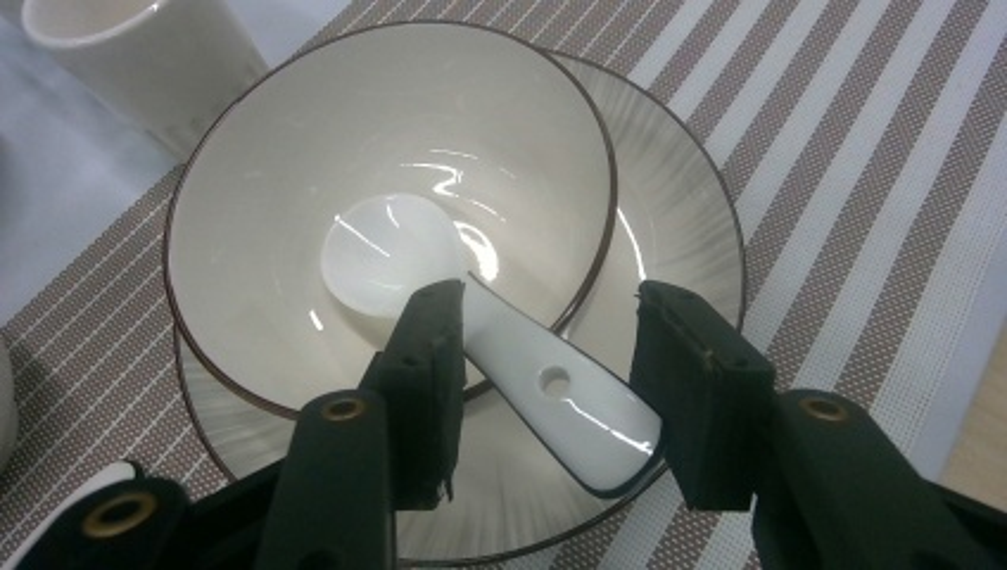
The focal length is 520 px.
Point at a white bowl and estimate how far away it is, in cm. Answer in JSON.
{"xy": [428, 110], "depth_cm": 16.4}
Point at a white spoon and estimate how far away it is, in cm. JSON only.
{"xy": [393, 243], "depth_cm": 16.8}
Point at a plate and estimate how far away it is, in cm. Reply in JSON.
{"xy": [523, 507], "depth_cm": 14.5}
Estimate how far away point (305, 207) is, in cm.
16.7
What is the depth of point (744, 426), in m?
0.07
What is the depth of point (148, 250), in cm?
21.9
